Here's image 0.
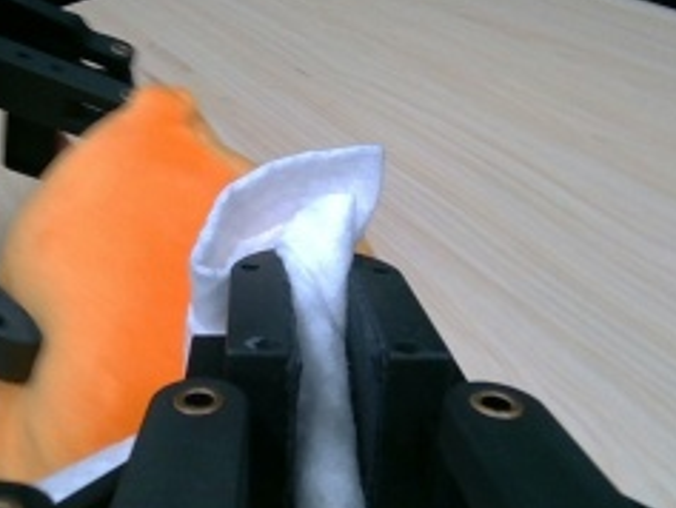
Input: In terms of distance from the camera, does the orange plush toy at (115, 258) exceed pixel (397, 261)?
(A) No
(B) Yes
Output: A
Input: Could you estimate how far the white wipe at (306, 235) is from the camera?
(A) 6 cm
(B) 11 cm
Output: B
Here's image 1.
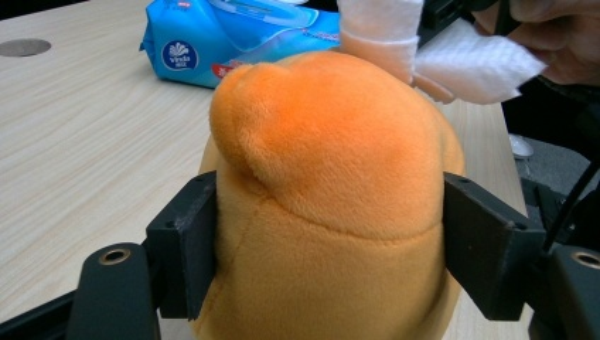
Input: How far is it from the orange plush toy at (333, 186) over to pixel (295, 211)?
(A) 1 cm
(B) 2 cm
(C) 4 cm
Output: A
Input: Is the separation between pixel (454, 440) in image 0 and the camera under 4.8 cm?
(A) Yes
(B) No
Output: B
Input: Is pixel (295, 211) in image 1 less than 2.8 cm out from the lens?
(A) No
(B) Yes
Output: A
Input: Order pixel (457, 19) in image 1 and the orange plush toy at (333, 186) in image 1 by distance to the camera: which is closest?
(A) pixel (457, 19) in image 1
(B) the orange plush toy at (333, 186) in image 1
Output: B
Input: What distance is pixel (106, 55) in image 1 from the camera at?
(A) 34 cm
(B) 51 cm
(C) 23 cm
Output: A
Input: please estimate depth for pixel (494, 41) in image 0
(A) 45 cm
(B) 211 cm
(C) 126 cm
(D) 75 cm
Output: A
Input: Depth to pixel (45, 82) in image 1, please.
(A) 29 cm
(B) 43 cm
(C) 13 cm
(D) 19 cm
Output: A
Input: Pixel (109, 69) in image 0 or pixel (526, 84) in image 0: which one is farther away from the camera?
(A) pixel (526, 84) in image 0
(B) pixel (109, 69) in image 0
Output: A
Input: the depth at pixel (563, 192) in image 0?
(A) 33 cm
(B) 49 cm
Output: A
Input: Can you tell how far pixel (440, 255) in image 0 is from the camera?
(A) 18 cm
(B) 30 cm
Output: B
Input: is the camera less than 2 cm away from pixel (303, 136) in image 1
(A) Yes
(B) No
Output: B
